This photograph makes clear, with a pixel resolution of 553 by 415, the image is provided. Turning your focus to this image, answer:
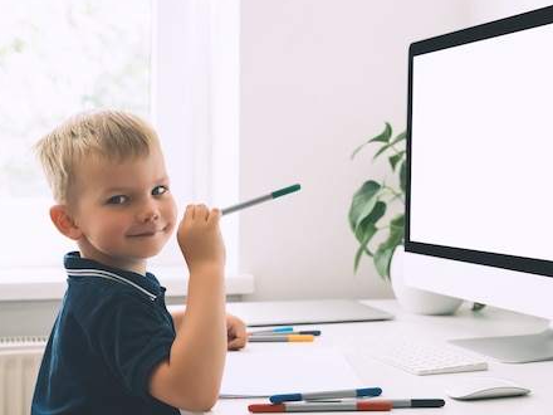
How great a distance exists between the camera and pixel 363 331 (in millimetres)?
1521

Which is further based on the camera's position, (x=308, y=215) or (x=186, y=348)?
(x=308, y=215)

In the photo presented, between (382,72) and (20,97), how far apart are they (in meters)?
0.90

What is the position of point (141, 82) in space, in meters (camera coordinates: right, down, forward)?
(-0.35, -0.32, 2.21)

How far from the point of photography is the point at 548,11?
1.21 m

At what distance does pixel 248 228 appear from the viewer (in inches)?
78.4

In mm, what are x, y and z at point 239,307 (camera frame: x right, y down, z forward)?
(-76, 204, 1724)

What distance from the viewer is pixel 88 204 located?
1.08 metres

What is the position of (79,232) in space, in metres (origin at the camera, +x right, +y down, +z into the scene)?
(-0.26, 0.03, 1.12)

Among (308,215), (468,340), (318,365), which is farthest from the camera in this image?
(308,215)

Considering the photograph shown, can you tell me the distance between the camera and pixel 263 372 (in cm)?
116

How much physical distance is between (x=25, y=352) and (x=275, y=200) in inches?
25.6

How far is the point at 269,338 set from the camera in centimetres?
142

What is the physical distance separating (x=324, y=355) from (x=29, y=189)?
1153mm

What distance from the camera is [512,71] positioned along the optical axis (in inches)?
50.8

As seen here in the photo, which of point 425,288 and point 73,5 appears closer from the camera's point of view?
point 425,288

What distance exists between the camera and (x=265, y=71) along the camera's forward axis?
6.55 ft

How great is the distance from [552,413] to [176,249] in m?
1.37

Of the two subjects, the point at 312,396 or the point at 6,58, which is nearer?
the point at 312,396

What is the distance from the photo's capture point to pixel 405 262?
61.8 inches

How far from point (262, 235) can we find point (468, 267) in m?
0.71

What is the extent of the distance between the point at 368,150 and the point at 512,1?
48 cm

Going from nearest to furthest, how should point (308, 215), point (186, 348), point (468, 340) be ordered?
1. point (186, 348)
2. point (468, 340)
3. point (308, 215)
